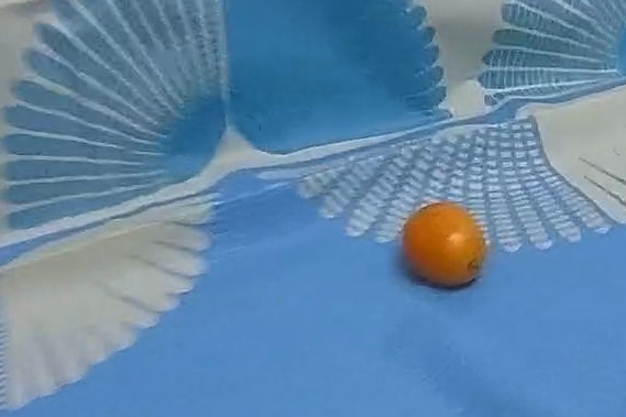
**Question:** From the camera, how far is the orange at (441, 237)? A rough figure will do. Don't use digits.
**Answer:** Thirty-six centimetres.

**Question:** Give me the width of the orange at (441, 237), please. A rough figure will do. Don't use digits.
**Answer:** Four centimetres.

